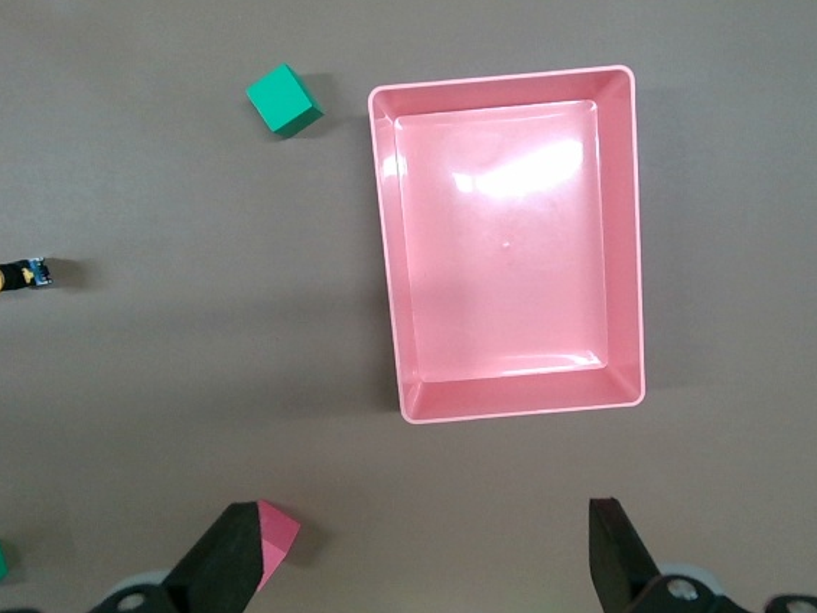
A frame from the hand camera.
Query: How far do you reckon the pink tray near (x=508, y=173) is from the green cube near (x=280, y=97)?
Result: 24.5 cm
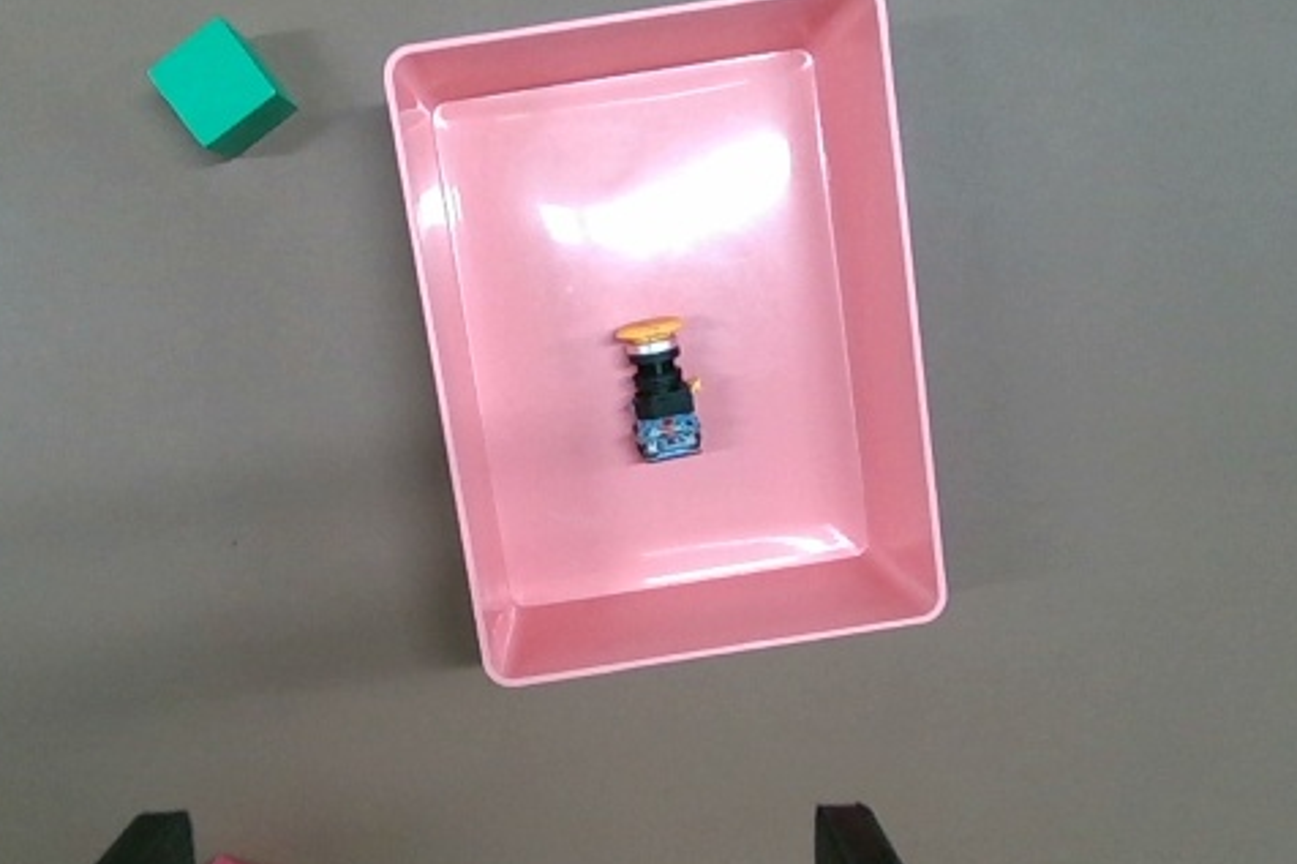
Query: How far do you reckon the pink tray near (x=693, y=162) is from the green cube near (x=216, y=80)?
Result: 26.1 cm
